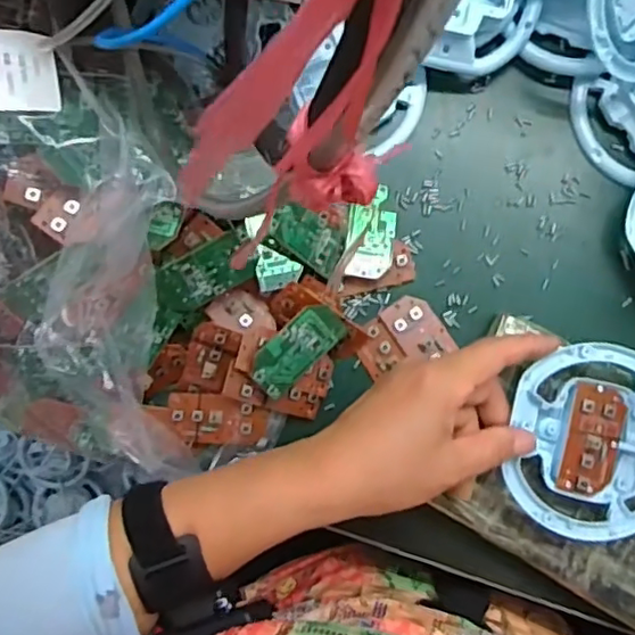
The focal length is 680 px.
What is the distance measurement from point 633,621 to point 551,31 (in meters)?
0.352

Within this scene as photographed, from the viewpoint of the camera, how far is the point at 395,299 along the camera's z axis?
1.372ft

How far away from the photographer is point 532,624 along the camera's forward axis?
0.447m

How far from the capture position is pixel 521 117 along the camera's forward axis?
1.380ft

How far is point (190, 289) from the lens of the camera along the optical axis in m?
0.382

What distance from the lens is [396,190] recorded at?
41.9cm

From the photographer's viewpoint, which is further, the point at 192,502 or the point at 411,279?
the point at 411,279

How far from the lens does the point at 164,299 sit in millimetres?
385

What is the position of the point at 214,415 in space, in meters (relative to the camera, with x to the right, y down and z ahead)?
(-0.062, 0.059, 0.406)

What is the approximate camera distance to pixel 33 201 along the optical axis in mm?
352

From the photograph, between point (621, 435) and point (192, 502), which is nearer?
point (192, 502)

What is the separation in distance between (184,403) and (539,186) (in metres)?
0.255

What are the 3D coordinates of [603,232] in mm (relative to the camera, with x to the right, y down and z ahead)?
(176, -52, 417)

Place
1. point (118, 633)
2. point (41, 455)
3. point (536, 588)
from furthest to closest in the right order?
point (41, 455), point (536, 588), point (118, 633)

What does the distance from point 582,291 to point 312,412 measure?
181mm

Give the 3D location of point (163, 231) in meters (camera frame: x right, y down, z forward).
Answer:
(-0.084, -0.047, 0.371)

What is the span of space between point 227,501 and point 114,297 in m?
0.129

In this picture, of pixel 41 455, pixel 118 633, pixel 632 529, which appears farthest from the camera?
pixel 41 455

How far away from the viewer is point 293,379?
39.6cm

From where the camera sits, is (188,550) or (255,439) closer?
(188,550)

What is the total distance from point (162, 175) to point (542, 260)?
0.235m

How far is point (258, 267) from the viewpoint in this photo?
389 mm

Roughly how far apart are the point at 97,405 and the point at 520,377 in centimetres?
23.8
